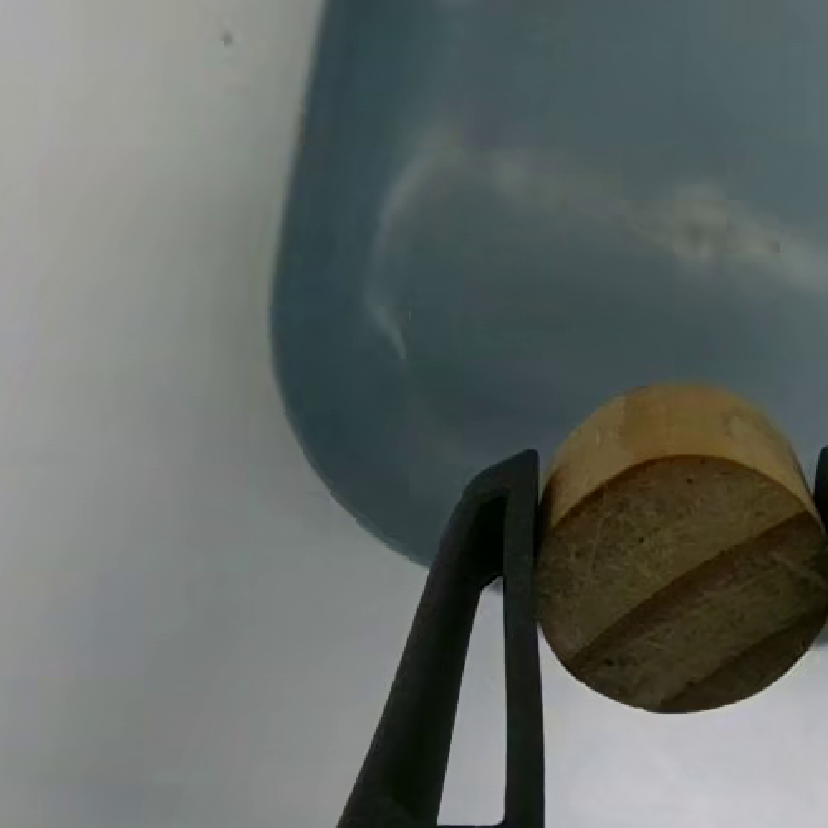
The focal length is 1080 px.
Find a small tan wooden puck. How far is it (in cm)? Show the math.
Location: (681, 534)
Opposite edges: (683, 385), (683, 711)
Size in pixels = 711 - 385 = 326 px
Actual size ≈ 3.6 cm
Distance = focal length × actual size / size in pixels = 1080 × 3.6 / 326 = 11.9 cm
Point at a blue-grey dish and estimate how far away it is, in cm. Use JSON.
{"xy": [741, 161], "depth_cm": 19.3}
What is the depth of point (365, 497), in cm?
19.1
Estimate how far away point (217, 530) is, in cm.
20.4
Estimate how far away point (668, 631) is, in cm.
11.6
